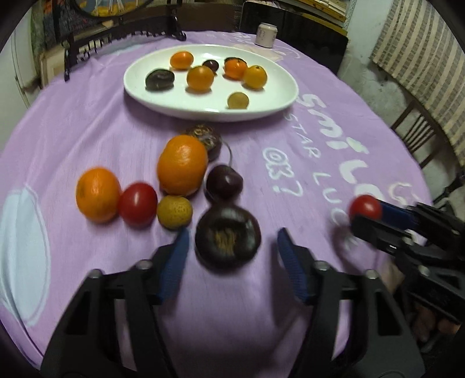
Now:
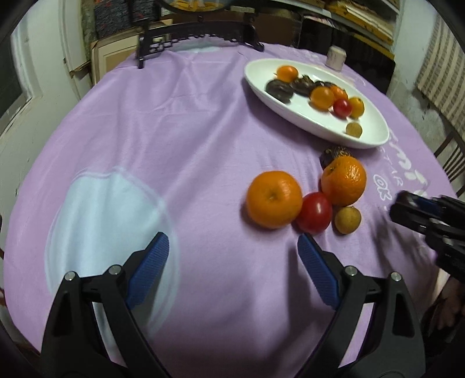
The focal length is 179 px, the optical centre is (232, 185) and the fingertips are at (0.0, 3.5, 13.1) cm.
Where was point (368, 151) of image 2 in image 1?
[263, 121]
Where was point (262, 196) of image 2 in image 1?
[78, 194]
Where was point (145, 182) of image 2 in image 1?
[36, 192]
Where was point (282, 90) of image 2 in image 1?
[161, 78]
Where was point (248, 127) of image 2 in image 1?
[116, 126]
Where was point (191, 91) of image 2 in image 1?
[86, 100]
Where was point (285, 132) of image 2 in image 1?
[152, 122]
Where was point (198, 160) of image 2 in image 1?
[65, 166]
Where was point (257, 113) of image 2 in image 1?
[133, 109]
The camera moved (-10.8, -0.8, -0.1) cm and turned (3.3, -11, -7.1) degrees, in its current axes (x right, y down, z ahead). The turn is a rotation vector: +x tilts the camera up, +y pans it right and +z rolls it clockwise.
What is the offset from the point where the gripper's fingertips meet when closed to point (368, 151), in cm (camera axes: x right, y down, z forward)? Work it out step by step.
Match in image 1: (263, 121)
Lens distortion: too large to triangulate
Depth by eye ≈ 20.2 cm
Right of the camera ≈ 19.9 cm
Down from the camera ≈ -5.0 cm
Offset = (right, down, depth) − fingertips = (19.9, -5.0, 20.2) − (0.0, 3.5, 13.1) = (19.9, -8.5, 7.1) cm
Between the fingers? no
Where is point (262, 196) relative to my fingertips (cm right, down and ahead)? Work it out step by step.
Match in image 1: (78, 194)
Lens distortion: too large to triangulate
Depth by eye ≈ 11.2 cm
Right of the camera = (x − centre x) × depth ÷ focal length = (262 − 232) × 11.2 ÷ 179 = 1.9 cm
Down from the camera = (y − centre y) × depth ÷ focal length = (196 − 185) × 11.2 ÷ 179 = 0.7 cm
Offset = (right, down, depth) − fingertips = (1.9, 0.7, 11.2) − (0.0, 3.5, 13.1) = (1.9, -2.8, -1.9) cm
Between the fingers? no
